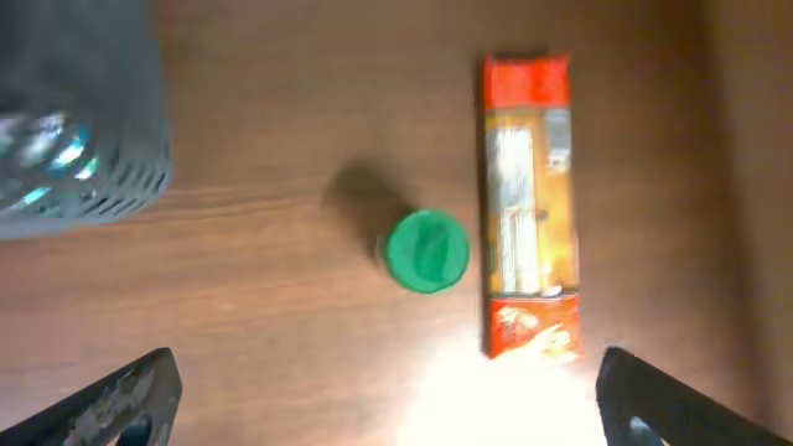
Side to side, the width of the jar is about 70 millimeters.
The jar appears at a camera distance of 314 millimeters.
